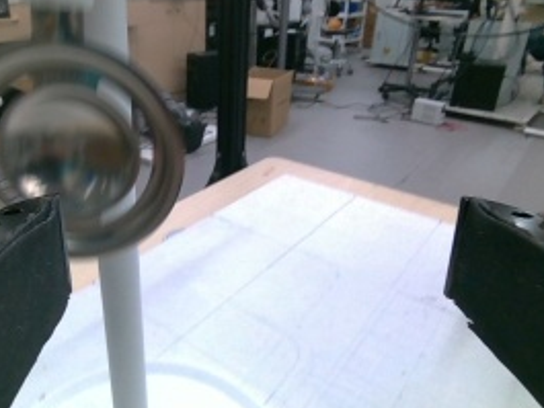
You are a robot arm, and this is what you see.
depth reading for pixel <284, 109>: 3.12 m
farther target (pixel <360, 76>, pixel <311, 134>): pixel <360, 76>
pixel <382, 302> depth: 0.49 m
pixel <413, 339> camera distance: 0.44 m
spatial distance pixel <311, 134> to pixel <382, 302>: 2.60 m
